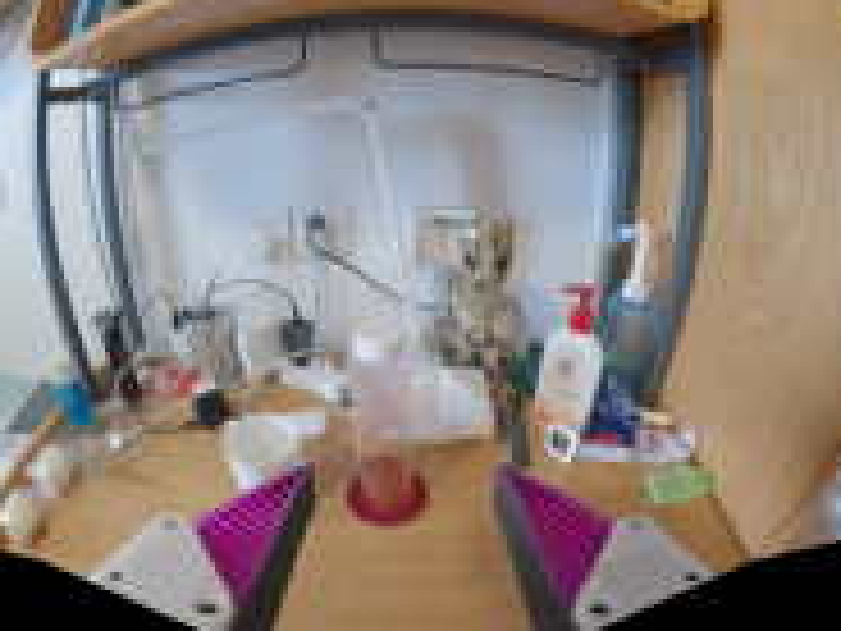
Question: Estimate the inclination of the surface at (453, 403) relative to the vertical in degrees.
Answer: 26°

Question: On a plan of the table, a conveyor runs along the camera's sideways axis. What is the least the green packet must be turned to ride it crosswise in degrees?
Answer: 88°

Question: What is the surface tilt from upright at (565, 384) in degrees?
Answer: 0°

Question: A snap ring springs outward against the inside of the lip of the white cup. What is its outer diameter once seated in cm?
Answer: 7.1 centimeters

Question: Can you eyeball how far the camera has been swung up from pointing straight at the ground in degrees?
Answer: 64°

